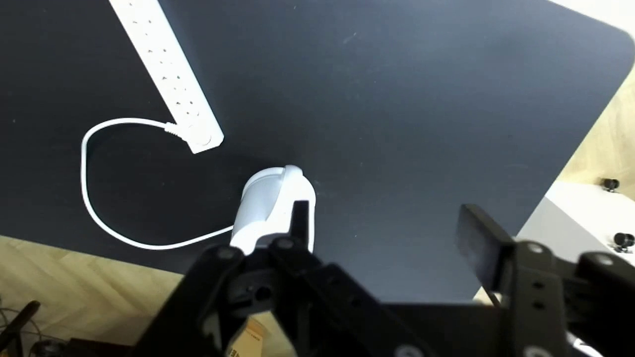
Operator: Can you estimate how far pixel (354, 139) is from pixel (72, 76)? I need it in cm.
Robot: Just about 46.2 centimeters.
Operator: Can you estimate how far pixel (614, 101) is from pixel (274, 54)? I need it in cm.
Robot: Just about 140.9 centimeters.
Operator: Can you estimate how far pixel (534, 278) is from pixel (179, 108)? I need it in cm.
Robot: Just about 58.1 centimeters.
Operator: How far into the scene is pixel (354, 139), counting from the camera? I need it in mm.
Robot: Its depth is about 637 millimeters.
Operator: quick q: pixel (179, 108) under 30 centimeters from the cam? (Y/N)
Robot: N.
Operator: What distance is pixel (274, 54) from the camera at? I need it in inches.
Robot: I'd estimate 22.2 inches.
